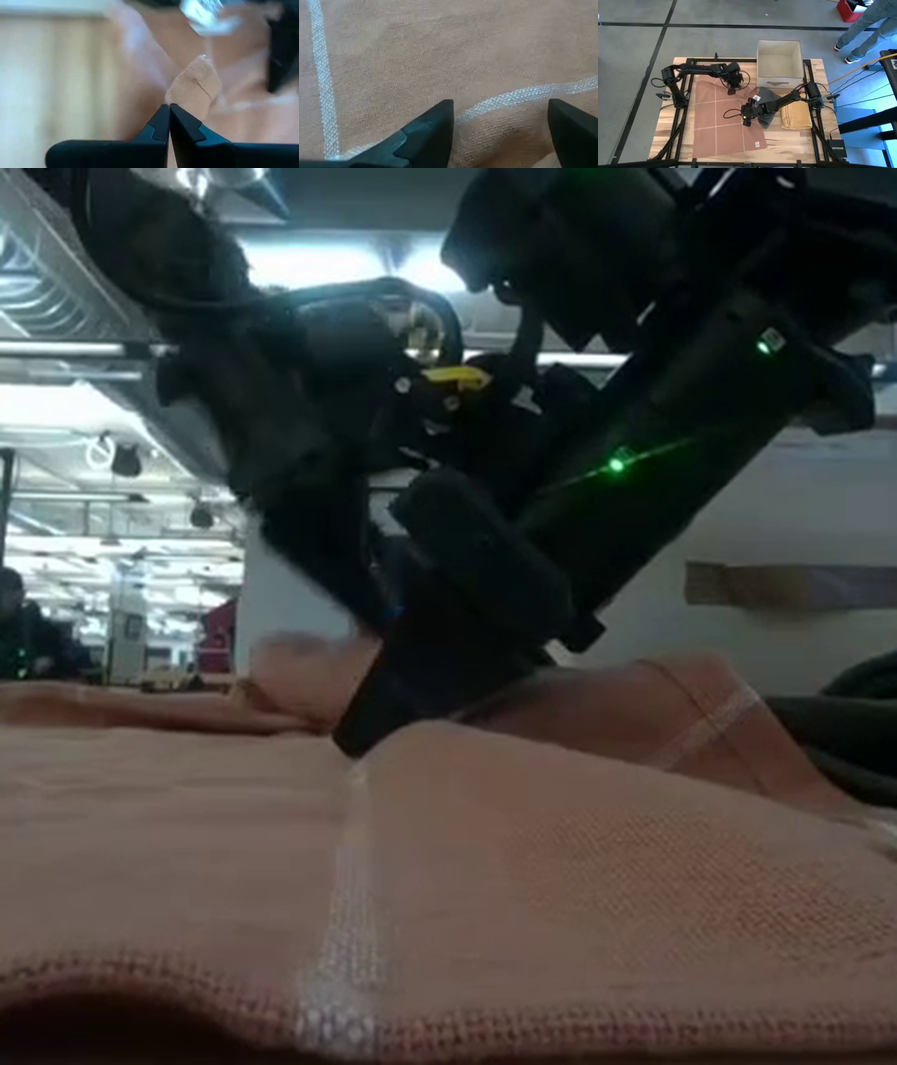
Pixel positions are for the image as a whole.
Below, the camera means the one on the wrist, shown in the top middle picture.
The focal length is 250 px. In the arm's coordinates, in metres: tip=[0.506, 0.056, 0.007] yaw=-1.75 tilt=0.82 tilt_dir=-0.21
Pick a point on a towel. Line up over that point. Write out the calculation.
Towel: pixel (464, 27)
Going straight down, the gripper lands at: (504, 115)
Gap right in the image ≈ -0.019 m
Gap up in the image ≈ 0.048 m
Image right, in the arm's axes = (cos(yaw), sin(yaw)) = (cos(-1.75), sin(-1.75)) = (-0.178, -0.984)
Image up, in the arm's axes = (-sin(yaw), cos(yaw)) = (0.984, -0.178)
Move = gap right · image right + gap up · image up = -0.019 · (-0.178, -0.984) + 0.048 · (0.984, -0.178) = (0.051, 0.010) m
New position = tip + move = (0.506, 0.056) + (0.051, 0.010) = (0.557, 0.066) m
Length of the move = √(0.051² + 0.010²) = 0.052 m
Lined up before moving (within 0.02 m)? 0.052 ≥ 0.02, so no
